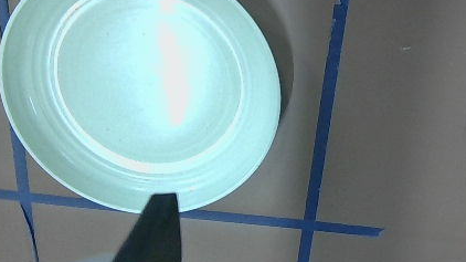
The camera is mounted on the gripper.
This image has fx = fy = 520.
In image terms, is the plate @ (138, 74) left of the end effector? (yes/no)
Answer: Yes.
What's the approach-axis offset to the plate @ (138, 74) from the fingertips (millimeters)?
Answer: Approximately 218 mm.
